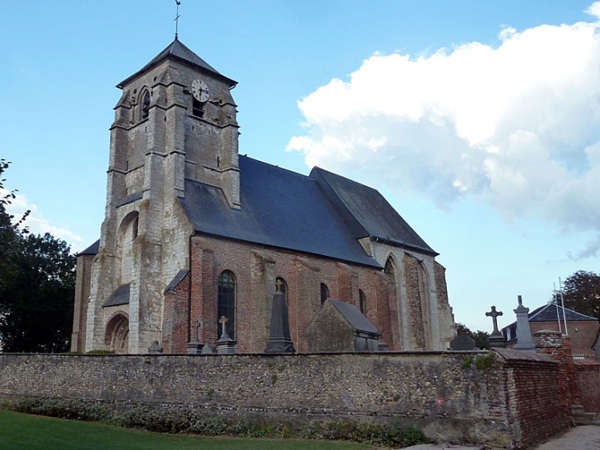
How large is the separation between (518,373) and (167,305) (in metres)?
13.8

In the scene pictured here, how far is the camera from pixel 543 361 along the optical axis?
37.2 ft

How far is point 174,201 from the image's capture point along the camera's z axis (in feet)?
77.0

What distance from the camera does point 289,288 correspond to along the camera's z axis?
2514 centimetres

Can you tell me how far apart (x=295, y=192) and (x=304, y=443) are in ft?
70.6

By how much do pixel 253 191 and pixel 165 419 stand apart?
16231 millimetres

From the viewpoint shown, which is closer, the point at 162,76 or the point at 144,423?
the point at 144,423

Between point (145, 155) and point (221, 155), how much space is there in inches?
149

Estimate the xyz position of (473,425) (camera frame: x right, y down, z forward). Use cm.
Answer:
(316, 365, 999)

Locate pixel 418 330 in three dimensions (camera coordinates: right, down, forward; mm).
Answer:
(6699, 5956, 31068)

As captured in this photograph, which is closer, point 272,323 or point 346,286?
point 272,323

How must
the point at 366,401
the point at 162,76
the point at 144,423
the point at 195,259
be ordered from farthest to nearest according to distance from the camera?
1. the point at 162,76
2. the point at 195,259
3. the point at 144,423
4. the point at 366,401

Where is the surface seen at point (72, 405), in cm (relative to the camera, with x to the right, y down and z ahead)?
(-630, 498, 1519)

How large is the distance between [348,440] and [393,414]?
1.07 metres

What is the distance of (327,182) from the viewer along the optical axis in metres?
34.7

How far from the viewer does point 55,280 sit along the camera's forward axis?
34676mm

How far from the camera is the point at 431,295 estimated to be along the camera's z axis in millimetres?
34381

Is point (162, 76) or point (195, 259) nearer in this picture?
point (195, 259)

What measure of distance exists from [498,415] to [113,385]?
9.99 m

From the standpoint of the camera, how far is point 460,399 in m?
10.2

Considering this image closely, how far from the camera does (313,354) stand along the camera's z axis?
12.0 m

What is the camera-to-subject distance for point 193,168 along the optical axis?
25715mm

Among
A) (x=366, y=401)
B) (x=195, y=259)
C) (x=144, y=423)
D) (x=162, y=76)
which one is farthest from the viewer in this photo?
(x=162, y=76)
